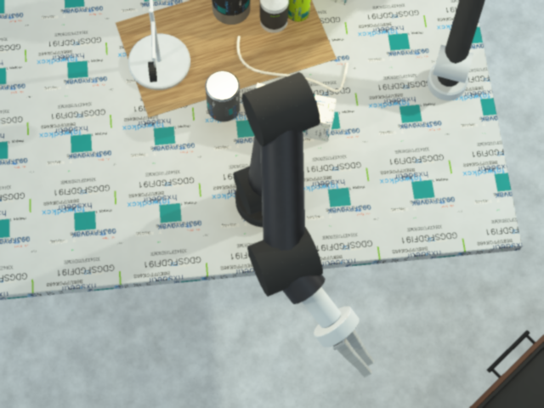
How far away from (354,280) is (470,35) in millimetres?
1004

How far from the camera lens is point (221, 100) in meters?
2.488

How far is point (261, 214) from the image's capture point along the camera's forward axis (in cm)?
247.2

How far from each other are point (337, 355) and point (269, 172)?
4.323 ft

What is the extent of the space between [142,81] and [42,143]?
260 mm

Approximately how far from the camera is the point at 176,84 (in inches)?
102.87

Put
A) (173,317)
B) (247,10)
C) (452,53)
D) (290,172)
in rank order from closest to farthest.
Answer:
(290,172) < (452,53) < (247,10) < (173,317)

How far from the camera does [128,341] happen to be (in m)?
3.193

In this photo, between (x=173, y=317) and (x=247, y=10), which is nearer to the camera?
(x=247, y=10)

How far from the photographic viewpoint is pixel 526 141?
342.6 centimetres

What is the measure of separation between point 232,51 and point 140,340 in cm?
94.2

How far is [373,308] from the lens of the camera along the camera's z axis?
3.235m

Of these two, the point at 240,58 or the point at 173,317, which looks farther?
the point at 173,317

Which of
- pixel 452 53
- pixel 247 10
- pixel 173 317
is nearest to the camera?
pixel 452 53

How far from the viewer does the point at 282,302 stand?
3238 millimetres

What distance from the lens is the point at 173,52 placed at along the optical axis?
8.644 ft

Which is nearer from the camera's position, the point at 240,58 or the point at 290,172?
the point at 290,172

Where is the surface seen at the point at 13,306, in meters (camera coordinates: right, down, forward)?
(-0.718, 0.284, 3.226)

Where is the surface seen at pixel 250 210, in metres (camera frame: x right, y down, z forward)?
(-0.045, 0.013, 2.402)

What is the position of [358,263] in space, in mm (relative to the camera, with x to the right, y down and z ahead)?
(184, 126, 2480)

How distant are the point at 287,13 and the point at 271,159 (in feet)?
2.506

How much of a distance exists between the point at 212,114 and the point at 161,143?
129 mm

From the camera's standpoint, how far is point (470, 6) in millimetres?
2406
